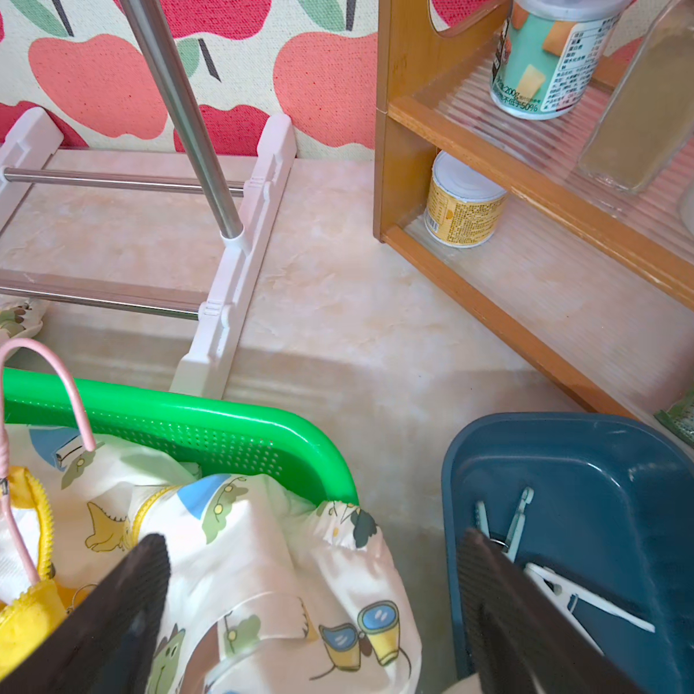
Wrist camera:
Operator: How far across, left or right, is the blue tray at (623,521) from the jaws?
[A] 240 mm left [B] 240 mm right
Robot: B
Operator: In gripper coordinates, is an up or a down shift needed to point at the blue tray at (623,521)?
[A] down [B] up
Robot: A
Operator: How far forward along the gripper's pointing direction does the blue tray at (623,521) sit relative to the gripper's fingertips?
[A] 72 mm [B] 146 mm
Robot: B
